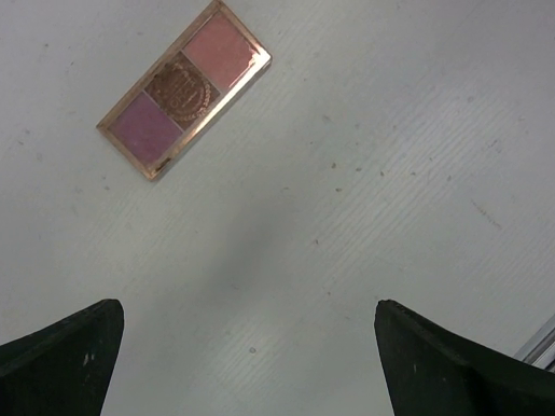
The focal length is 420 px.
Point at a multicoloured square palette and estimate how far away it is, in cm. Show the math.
Location: (216, 58)
Edge pixels: (123, 153), (246, 28)
Span in the image = √((246 − 123)² + (153 − 28)²) = 175 px
Physical span ≈ 10.5 cm
Distance = focal length × physical span / span in the image = 420 × 10.5 / 175 = 25.2 cm
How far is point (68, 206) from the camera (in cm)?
26.8
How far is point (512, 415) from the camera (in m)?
0.07
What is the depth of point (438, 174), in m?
0.27
